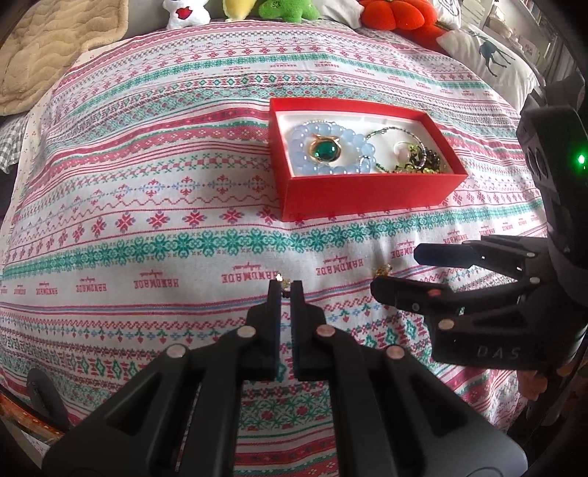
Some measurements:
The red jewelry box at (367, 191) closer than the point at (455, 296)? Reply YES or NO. NO
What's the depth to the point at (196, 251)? 14.9 cm
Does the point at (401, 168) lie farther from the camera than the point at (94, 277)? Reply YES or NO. YES
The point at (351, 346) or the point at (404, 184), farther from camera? the point at (404, 184)
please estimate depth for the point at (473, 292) 7.9 cm
